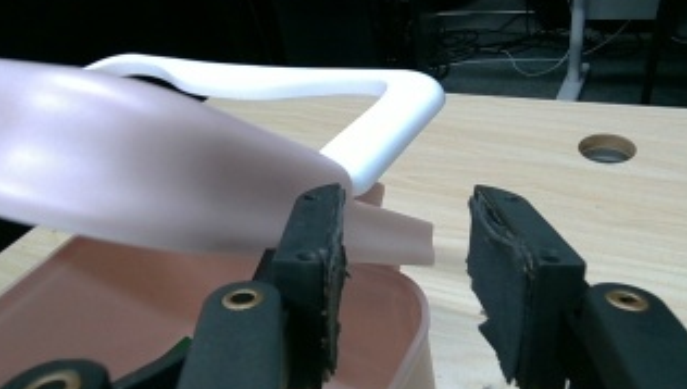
Give me the depth of the point at [96, 261]. A rough figure will do. 11 in.
Is the point at [622, 116] out past 40 in from the camera? No.
Work out how far the point at [535, 70] is from the camera's viewpoint. A rough figure will do. 70 in.
Estimate the camera's range to the point at [625, 161]. A rough figure will do. 16 in.
Distance from the point at [625, 161] to the point at [96, 261]? A rough figure will do. 17 in.
Estimate the distance that separates the point at [557, 53] and the point at [622, 116]. A rough figure will do. 61 in.
Judging by depth only, is the point at [31, 11] nearer to the viewer than the point at [557, 53]? Yes.
